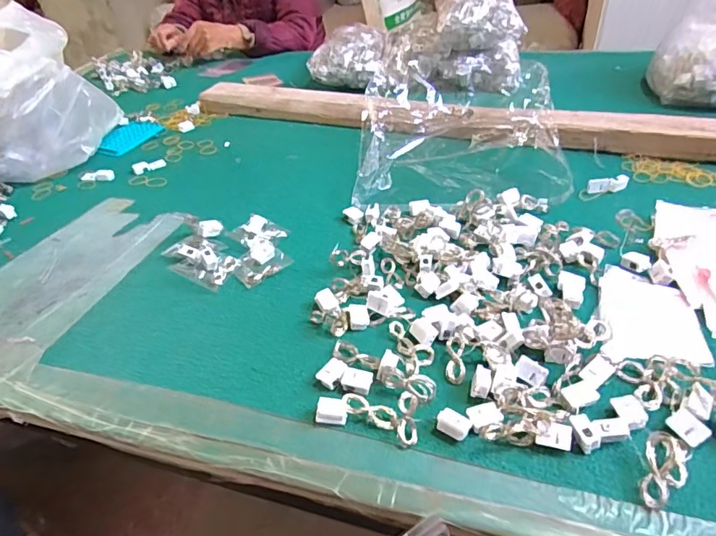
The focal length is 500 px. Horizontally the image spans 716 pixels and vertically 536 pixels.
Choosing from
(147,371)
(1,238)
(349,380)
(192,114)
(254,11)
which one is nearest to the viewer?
(349,380)

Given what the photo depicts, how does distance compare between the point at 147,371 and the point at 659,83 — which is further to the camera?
the point at 659,83

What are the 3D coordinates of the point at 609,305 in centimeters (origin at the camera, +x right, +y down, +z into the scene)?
(27.2, 4.1, 53.9)

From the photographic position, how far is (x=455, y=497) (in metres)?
0.392

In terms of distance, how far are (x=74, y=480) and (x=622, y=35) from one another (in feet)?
7.766

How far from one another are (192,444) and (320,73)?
898 mm

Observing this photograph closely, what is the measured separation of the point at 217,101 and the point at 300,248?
1.834ft

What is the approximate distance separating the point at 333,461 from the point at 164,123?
0.881 meters

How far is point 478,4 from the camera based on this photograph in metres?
1.001

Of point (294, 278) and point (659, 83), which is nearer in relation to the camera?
point (294, 278)

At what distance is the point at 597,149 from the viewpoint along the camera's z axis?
806 millimetres

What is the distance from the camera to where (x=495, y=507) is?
38.3 cm

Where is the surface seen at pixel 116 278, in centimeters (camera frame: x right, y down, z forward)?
(-31.8, 1.4, 65.5)

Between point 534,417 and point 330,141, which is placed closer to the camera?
point 534,417

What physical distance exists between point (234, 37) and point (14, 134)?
2.337 feet

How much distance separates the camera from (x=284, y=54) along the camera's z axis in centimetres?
139.7

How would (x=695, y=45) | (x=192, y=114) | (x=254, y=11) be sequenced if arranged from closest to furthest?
(x=695, y=45) < (x=192, y=114) < (x=254, y=11)

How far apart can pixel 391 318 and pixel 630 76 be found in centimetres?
89.8

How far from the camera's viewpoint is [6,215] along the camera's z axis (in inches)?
30.81

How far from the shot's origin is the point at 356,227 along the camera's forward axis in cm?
69.7

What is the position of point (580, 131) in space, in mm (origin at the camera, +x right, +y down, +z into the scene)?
(360, -221, 807)

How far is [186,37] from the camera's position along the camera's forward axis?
131.9 centimetres

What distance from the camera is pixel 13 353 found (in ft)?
1.830
